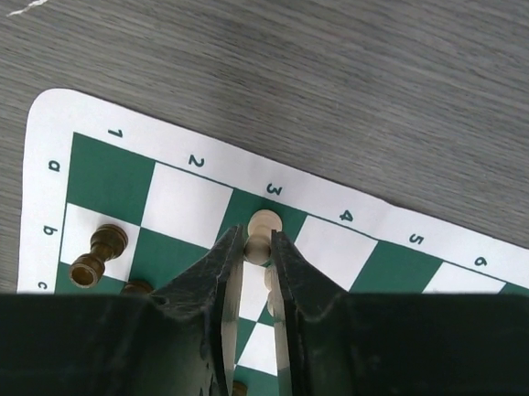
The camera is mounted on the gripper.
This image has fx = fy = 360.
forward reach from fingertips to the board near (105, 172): 3 centimetres
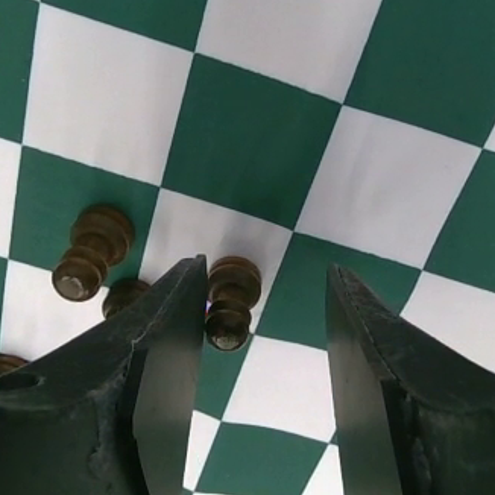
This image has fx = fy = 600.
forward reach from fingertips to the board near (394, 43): 3 centimetres
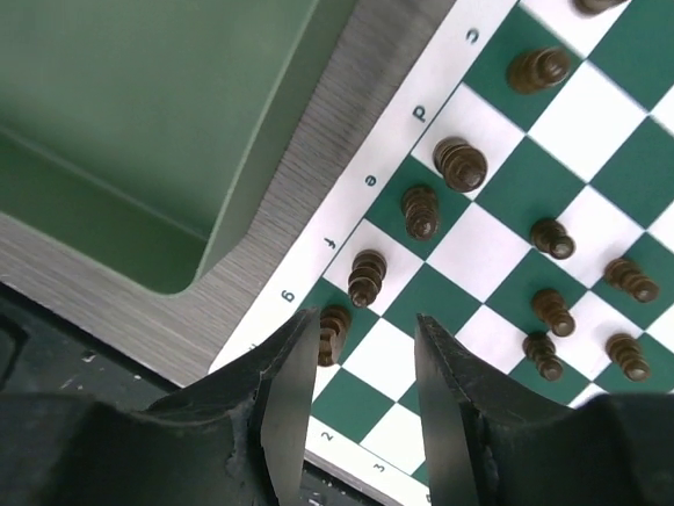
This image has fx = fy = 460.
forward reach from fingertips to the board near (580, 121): 9 centimetres
